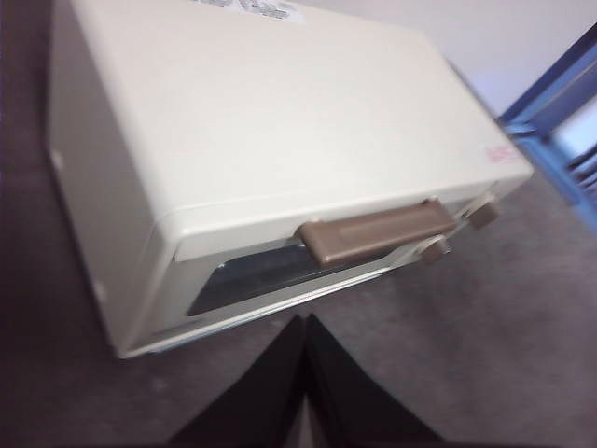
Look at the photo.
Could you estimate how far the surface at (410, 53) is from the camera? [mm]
Approximately 425 mm.

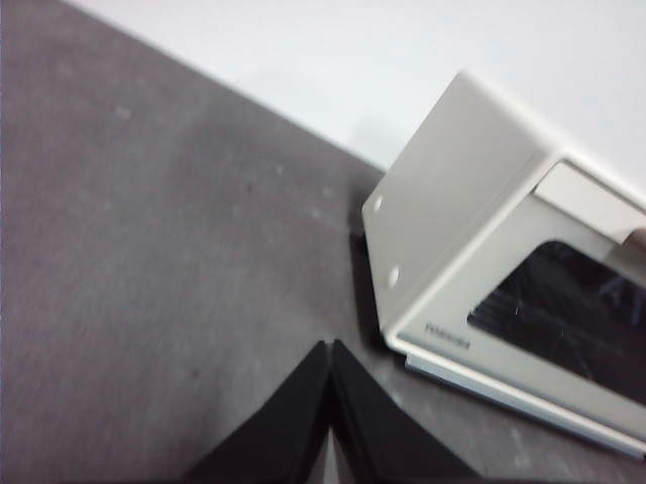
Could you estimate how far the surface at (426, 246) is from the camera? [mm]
Approximately 339 mm.

